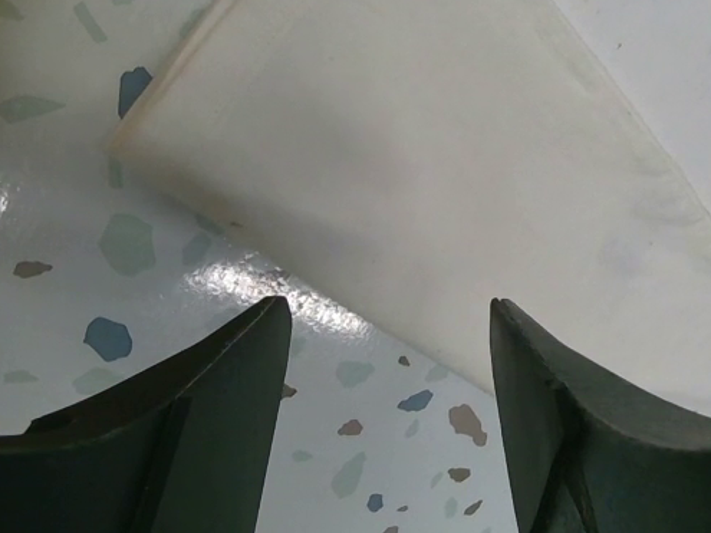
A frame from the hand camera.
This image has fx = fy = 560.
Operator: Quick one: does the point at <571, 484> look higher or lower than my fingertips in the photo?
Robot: lower
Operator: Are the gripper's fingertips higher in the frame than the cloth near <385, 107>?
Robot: no
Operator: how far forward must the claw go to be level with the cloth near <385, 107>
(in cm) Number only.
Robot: 7.6
